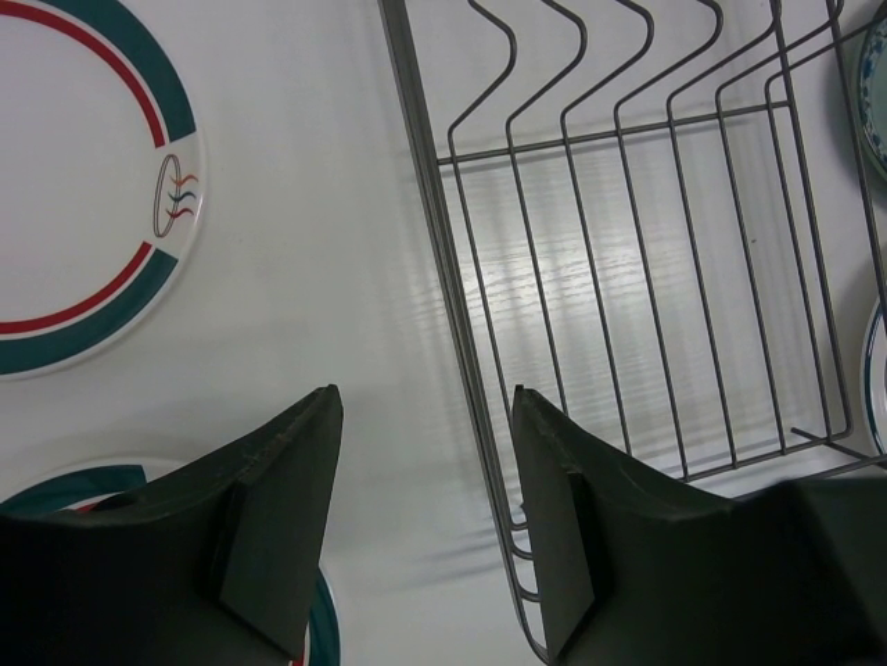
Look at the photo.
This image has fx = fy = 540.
With sorted(objs, key=lambda o: -o.x), would the white plate at (103, 172) appear after or before a detection at the image's centre column?
Answer:
After
Suppose the white plate at (103, 172) gets bumped rightward in the photo. Does that move it toward the centre?
Answer:
Yes
Suppose the dish rack at (672, 311) gets bumped leftward in the photo. Does that move it toward the centre?
Answer:
Yes
